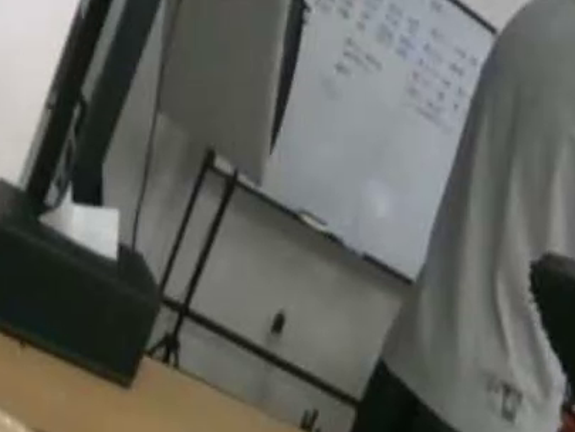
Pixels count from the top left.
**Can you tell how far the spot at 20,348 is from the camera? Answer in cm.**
71.7 centimeters

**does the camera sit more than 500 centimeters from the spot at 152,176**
No

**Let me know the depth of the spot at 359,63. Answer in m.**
2.861 meters

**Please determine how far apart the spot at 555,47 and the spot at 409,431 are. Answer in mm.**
576 millimeters

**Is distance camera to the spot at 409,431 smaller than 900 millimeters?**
No

